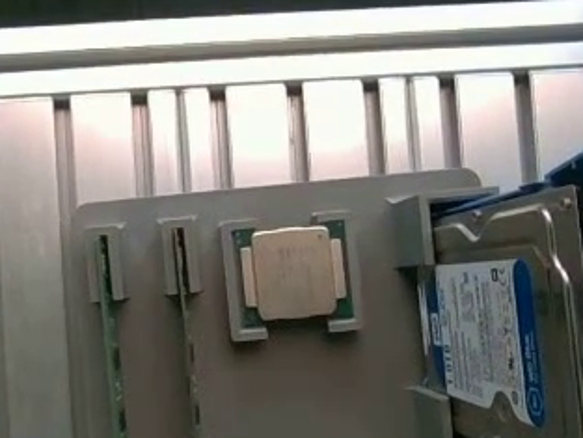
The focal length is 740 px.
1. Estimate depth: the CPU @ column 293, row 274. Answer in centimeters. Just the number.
35.5
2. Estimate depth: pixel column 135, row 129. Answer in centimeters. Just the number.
37.6
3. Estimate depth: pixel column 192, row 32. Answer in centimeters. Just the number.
38.2
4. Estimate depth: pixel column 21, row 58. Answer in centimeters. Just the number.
36.7
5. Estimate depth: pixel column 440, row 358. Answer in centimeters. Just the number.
34.7
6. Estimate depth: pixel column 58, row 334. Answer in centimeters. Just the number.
35.5
